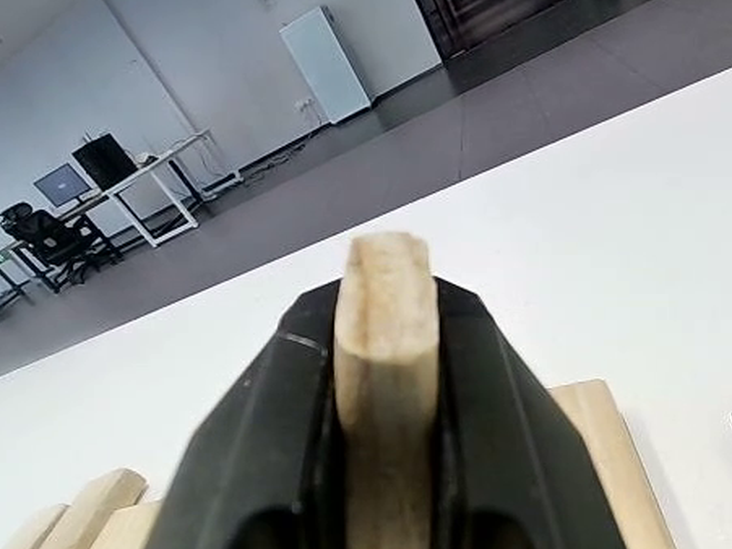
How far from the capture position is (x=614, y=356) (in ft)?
0.67

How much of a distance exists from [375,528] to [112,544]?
22.0cm

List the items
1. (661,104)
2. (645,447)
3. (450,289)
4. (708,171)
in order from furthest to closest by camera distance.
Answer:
(661,104)
(708,171)
(645,447)
(450,289)

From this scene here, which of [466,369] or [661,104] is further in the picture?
[661,104]

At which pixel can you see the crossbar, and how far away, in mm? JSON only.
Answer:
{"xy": [385, 376], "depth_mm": 62}

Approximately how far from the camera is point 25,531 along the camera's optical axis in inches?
11.41

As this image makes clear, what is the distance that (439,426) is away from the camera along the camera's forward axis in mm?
62

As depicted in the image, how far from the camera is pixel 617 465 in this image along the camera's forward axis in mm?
151

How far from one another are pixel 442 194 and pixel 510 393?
39.6cm

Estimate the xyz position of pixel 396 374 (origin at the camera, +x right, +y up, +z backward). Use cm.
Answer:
(0.4, -1.2, -6.2)

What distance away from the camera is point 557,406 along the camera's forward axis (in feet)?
0.21

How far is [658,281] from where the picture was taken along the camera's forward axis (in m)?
0.22

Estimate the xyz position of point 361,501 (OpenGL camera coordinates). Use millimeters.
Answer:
(-1, -30, -66)

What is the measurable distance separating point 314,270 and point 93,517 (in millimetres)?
249

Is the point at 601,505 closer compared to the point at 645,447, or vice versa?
the point at 601,505

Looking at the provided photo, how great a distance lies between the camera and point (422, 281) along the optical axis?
0.242 feet

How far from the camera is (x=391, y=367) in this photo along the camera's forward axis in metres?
0.06

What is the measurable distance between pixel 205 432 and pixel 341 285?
0.03 meters
